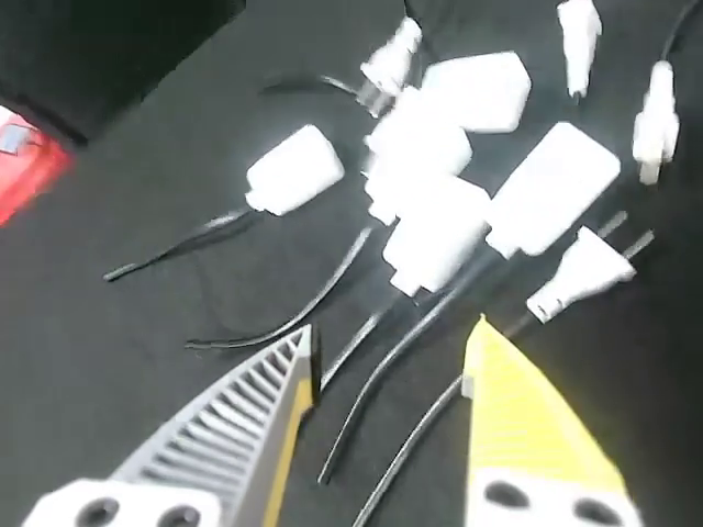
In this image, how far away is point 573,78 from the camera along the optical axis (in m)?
0.219

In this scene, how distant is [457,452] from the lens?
0.198 m

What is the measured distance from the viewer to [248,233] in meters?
0.273

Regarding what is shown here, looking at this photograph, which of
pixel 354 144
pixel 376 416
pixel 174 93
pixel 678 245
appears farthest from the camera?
pixel 174 93

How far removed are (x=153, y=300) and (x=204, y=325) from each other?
4.3cm

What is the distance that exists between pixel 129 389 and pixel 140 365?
0.048 ft

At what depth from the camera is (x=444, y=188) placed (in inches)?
8.81

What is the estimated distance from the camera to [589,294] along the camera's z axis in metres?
0.192

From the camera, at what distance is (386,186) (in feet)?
0.756

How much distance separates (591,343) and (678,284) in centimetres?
3.6

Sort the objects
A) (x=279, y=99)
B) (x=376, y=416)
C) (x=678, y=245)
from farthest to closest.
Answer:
(x=279, y=99) → (x=376, y=416) → (x=678, y=245)

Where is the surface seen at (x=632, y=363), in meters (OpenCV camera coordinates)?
(0.105, 0.038, 0.180)

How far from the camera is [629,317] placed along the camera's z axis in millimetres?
184

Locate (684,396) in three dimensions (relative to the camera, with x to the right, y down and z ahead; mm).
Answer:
(118, 48, 171)

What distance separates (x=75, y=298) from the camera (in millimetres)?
320

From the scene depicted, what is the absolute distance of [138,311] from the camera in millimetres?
293

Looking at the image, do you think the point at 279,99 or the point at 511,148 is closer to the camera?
the point at 511,148

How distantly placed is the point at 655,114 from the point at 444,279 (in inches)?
4.11

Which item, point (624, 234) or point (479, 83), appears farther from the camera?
point (479, 83)

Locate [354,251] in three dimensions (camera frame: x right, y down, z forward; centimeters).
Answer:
(0.7, -0.2, 24.0)

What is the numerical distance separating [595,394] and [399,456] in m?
0.080

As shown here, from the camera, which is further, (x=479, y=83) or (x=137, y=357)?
(x=137, y=357)

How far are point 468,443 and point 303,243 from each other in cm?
12.1
